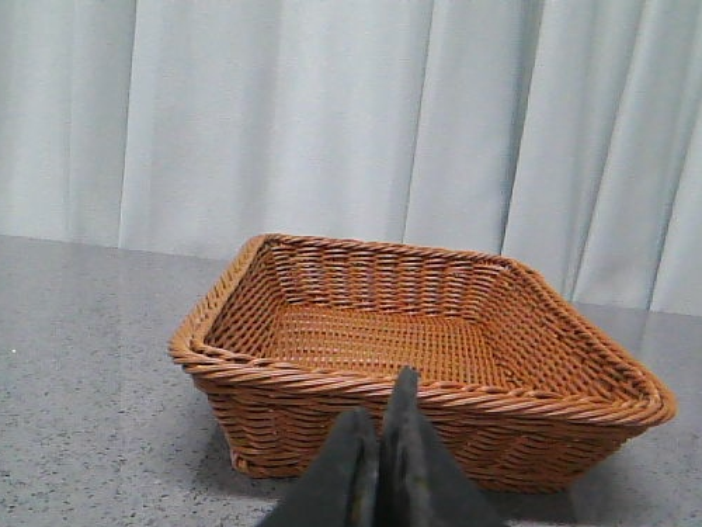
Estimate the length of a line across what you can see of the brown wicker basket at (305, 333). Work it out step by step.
Actual size ~ 24.2 cm
Edge pixels: (170, 349), (656, 378)
Apparent size = sqrt((656 - 170)**2 + (378 - 349)**2) = 487 px
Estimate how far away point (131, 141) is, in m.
0.746
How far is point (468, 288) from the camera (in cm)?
62.1
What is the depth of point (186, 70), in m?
0.728
